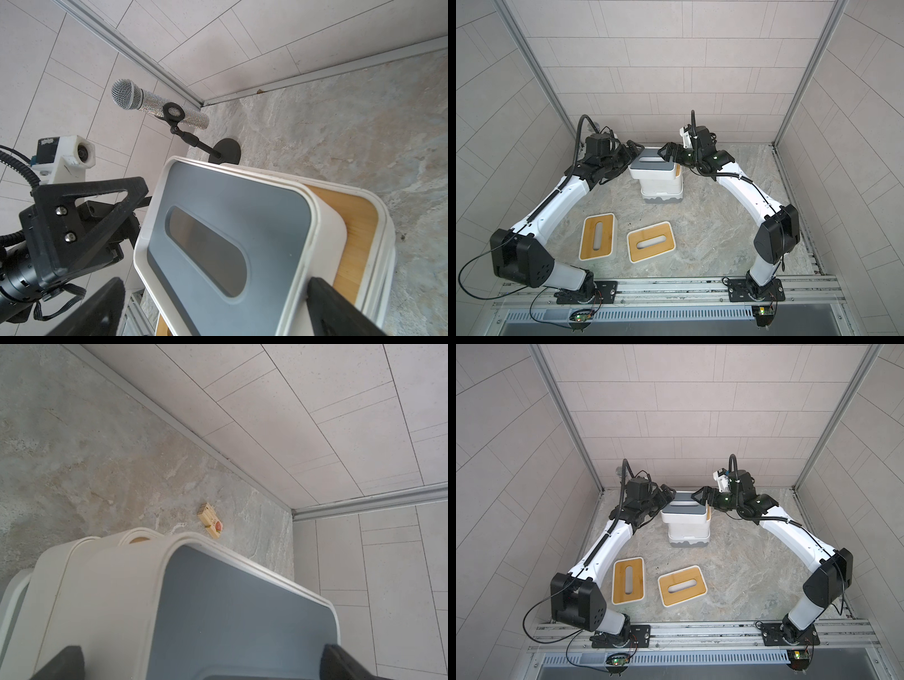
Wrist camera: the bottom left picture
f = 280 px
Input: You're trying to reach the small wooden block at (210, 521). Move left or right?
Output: Right
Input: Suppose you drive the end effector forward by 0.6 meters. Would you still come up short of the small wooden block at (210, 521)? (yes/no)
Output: No
